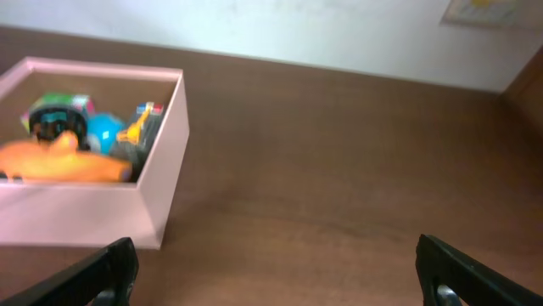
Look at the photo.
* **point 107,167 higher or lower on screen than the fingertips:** Higher.
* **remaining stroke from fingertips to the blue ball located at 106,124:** 24.1 centimetres.
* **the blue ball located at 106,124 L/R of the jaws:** Left.
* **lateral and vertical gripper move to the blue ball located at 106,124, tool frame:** Left 19.8 centimetres, down 3.6 centimetres.
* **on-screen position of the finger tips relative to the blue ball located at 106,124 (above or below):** Below.
